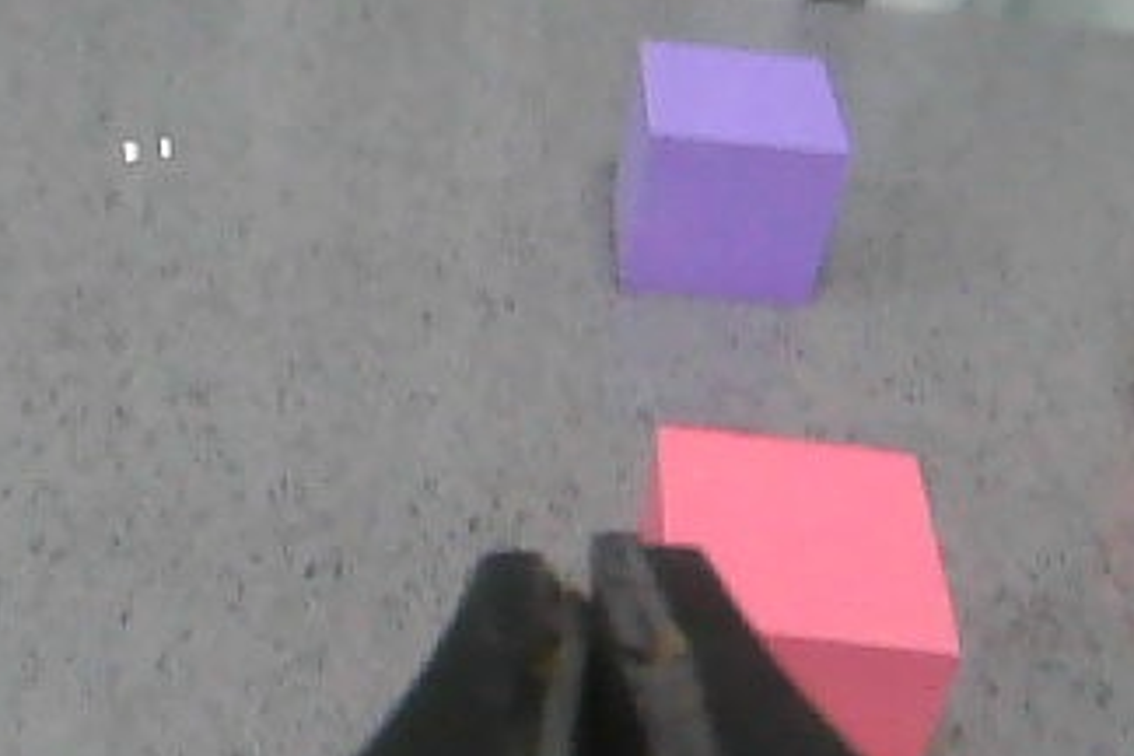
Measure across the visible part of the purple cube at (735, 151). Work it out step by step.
Actual size ≈ 7.9 cm
Opposite edges: (718, 296), (748, 50)
Size in the image = √((748 - 718)² + (296 - 50)²) = 248 px
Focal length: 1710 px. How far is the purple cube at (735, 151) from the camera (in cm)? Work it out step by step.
Distance from the camera = focal length × actual size / size in the image = 1710 × 7.9 / 248 = 54.5 cm
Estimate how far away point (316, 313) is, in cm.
50.2
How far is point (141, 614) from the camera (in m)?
0.400
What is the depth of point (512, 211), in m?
0.561
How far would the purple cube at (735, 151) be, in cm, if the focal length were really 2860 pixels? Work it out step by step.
Distance from the camera = focal length × actual size / size in the image = 2860 × 7.9 / 248 = 91.1 cm
